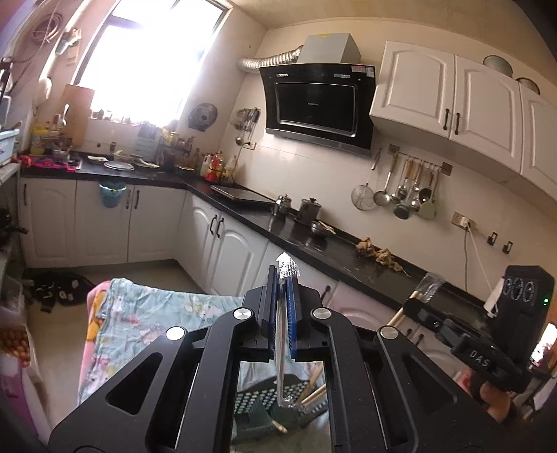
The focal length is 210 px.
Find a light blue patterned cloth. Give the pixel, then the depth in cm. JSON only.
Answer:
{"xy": [146, 314], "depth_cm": 46.3}

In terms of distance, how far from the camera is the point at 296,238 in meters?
1.034

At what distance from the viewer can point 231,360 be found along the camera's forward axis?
5.4 centimetres

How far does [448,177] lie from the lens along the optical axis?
961mm

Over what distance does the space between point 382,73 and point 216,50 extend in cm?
164.6

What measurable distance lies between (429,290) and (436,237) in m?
1.168

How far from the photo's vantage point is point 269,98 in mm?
1487

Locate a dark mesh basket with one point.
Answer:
(254, 401)

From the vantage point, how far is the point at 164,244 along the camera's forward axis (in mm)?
1481

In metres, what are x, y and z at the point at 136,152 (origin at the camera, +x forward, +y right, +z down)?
(1.458, -1.196, -0.591)

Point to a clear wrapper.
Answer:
(287,270)

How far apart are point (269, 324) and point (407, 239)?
131.4 centimetres

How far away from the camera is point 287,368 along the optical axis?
1.521 feet

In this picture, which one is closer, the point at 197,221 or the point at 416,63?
the point at 416,63

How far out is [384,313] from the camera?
69.9cm

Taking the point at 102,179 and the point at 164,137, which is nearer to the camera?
the point at 102,179

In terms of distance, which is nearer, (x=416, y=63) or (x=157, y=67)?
(x=416, y=63)

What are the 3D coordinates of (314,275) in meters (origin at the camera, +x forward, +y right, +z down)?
(0.881, 0.155, 0.226)

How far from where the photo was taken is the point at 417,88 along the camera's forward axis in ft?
2.570

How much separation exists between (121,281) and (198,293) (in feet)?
3.108
